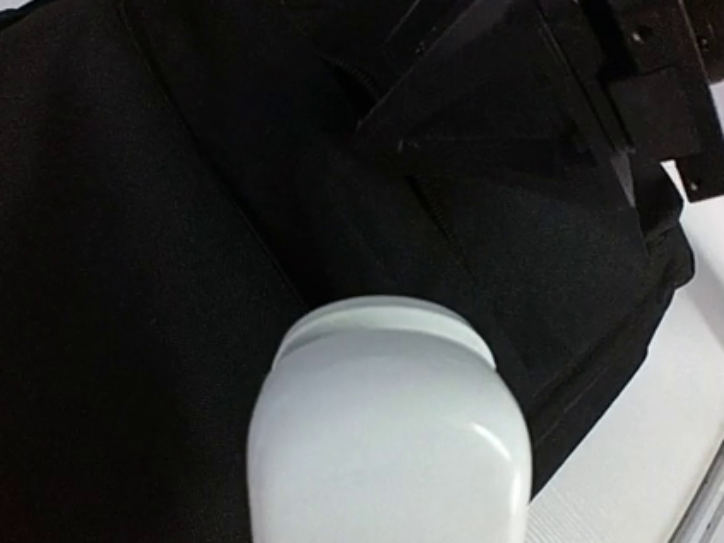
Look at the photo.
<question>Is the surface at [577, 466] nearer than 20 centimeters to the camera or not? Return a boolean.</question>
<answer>False</answer>
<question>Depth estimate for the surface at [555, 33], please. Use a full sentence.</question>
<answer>Measured from the camera, the surface at [555, 33] is 10.6 centimeters away.</answer>
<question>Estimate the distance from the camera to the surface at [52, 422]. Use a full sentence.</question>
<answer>The surface at [52, 422] has a depth from the camera of 18.8 centimeters.</answer>
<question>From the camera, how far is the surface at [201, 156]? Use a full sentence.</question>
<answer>From where the picture was taken, the surface at [201, 156] is about 20.1 centimeters away.</answer>
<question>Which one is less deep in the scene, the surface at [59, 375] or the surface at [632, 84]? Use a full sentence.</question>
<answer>Of the surface at [59, 375] and the surface at [632, 84], the lower depth value goes to the surface at [632, 84].</answer>
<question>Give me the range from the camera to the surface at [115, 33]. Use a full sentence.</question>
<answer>The surface at [115, 33] has a depth from the camera of 20.4 centimeters.</answer>
